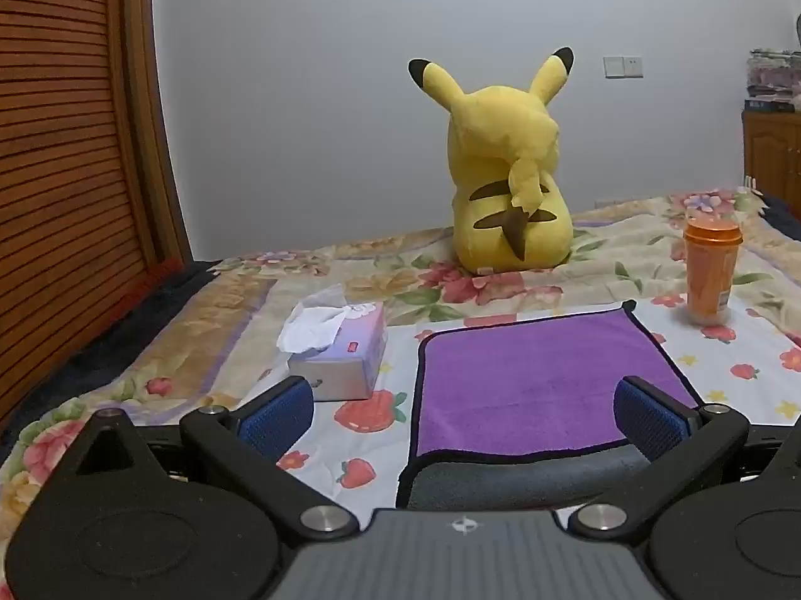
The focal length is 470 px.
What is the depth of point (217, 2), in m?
1.519
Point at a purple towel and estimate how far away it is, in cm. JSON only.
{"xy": [523, 388], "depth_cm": 49.1}
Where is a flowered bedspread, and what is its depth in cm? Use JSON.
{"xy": [216, 348], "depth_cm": 64.8}
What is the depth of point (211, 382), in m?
0.569
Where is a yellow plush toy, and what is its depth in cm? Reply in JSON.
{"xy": [513, 221], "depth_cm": 82.5}
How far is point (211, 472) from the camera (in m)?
0.074
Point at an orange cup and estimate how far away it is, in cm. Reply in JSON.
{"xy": [712, 238], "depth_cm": 53.2}
